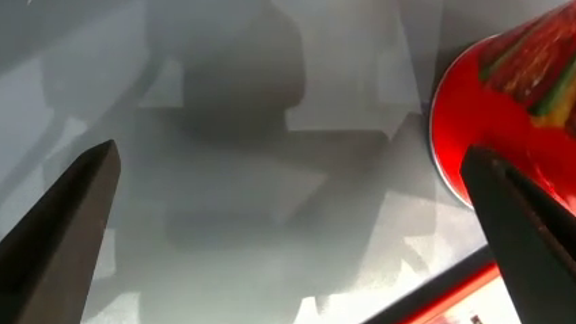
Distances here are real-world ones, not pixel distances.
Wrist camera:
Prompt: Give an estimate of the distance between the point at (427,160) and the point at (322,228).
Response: 43 mm

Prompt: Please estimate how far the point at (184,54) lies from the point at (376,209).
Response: 84 mm

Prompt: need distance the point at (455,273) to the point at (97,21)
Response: 150 mm

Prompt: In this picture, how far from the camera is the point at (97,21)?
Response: 147 mm

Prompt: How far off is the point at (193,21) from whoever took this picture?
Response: 151 mm

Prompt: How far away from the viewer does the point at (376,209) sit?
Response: 156 mm

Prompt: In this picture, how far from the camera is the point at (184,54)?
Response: 150 mm

